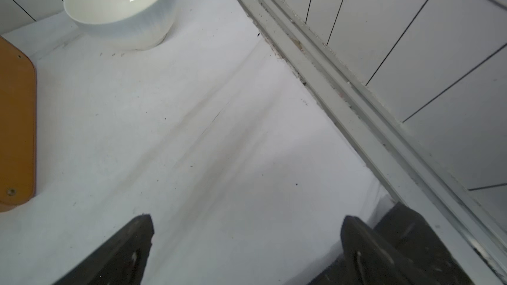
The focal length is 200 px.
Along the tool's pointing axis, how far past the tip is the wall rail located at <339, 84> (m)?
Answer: 0.160
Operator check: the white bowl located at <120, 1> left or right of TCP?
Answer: left
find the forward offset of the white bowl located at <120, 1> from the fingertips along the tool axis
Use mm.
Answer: 231
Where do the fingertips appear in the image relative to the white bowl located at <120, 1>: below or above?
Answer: below
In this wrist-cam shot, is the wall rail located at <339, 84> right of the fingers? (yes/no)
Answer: yes
